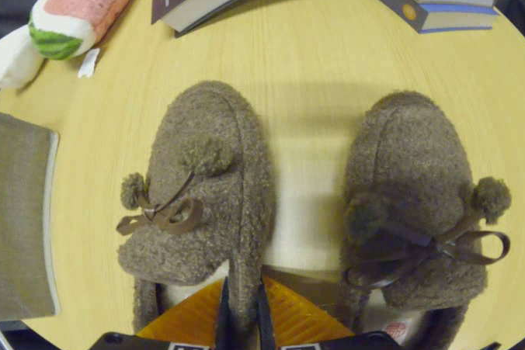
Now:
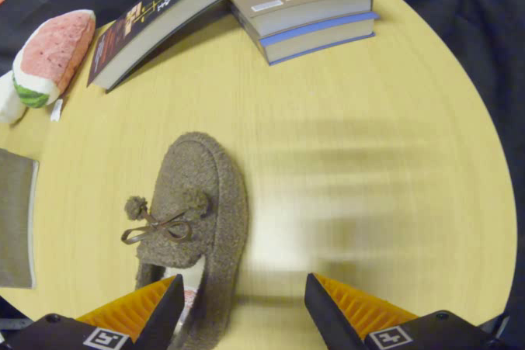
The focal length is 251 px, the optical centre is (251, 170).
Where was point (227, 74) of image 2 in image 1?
[372, 32]
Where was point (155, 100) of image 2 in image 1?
[273, 48]
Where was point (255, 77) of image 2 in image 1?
[408, 42]
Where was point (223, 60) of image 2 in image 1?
[359, 16]
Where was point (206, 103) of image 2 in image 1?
[361, 61]
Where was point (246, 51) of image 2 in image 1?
[383, 12]
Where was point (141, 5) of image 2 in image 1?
out of view
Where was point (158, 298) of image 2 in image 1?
on the gripper
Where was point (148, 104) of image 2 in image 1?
[262, 52]
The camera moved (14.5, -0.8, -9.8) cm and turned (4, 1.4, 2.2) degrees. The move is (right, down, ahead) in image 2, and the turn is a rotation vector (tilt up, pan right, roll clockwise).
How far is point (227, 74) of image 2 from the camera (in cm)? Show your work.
In image 1: (372, 32)
Lens distortion: too large to triangulate
Depth ~ 30.7 cm
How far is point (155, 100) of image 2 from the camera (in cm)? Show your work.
In image 1: (273, 48)
Lens distortion: too large to triangulate
Depth ~ 32.0 cm
